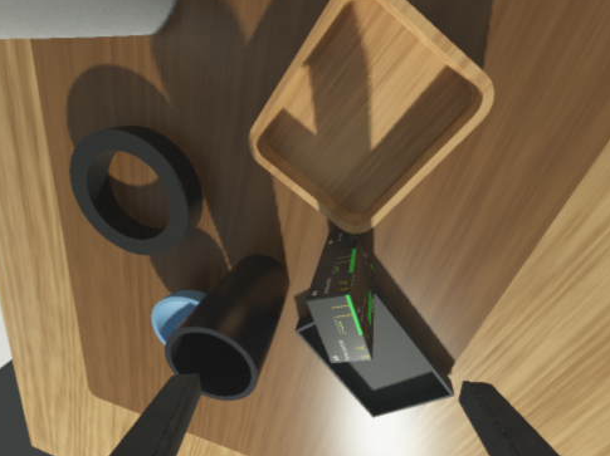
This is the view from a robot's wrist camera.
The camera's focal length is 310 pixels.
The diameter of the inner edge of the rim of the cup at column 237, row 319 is 5.6 centimetres.
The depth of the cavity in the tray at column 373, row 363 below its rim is 1.4 centimetres.
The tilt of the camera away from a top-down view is 27°.
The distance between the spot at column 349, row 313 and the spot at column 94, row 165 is 23.4 centimetres.
